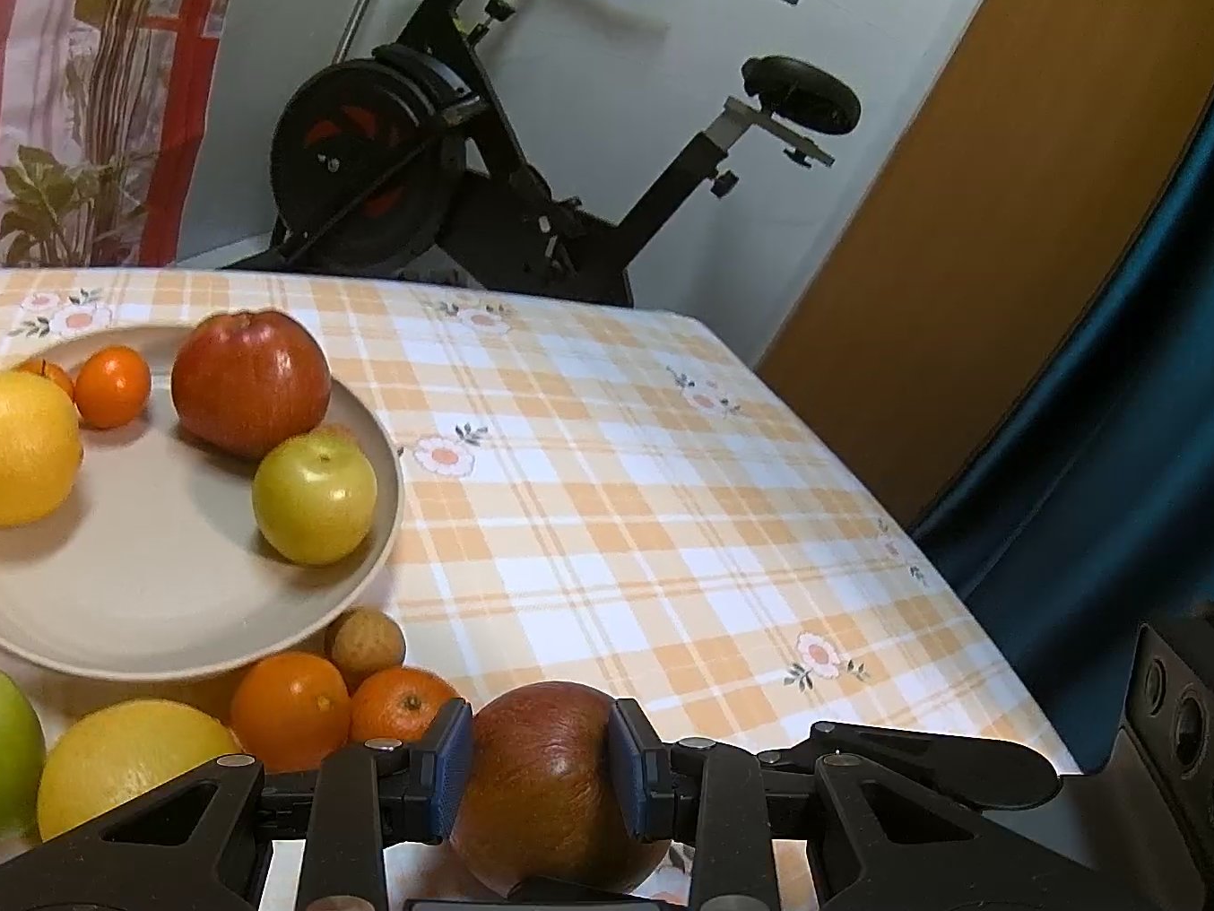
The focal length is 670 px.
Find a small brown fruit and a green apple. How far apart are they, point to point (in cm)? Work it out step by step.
Small brown fruit: pixel (365, 641), depth ≈ 21.0 cm
Green apple: pixel (316, 498), depth ≈ 22.2 cm
Difference across the image ≈ 5.2 cm
Depth difference = 22.2 - 21.0 = 1.2 cm
Total distance = sqrt(difference across the image^2 + depth difference^2) = sqrt(5.2^2 + 1.2^2) = 5.3 cm
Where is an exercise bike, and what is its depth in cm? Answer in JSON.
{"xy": [480, 148], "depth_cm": 106.8}
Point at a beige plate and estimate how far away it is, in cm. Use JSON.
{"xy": [139, 578], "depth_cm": 21.2}
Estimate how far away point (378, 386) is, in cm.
34.8
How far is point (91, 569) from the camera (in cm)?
20.4
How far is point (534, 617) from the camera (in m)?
0.28
